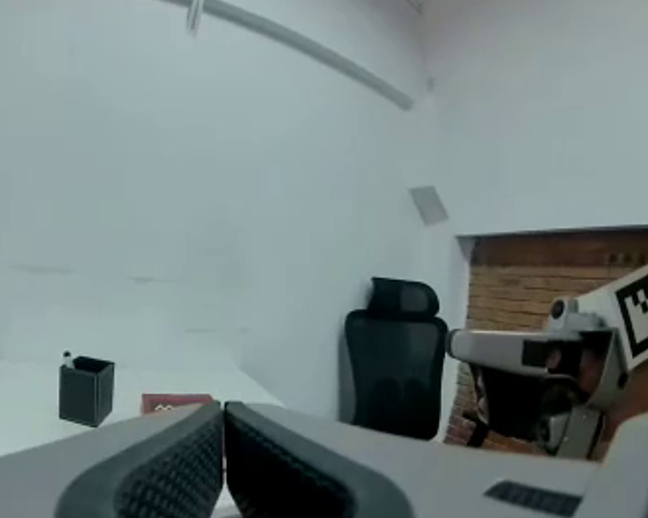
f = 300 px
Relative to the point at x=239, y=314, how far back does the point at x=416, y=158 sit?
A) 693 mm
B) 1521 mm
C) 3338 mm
A
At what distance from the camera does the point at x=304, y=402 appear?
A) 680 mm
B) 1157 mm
B
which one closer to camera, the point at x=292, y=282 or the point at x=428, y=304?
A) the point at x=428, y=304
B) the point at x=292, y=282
B
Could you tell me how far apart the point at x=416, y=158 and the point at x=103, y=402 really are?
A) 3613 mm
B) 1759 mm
B
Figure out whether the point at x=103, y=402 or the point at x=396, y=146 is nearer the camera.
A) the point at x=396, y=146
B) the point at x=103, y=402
B
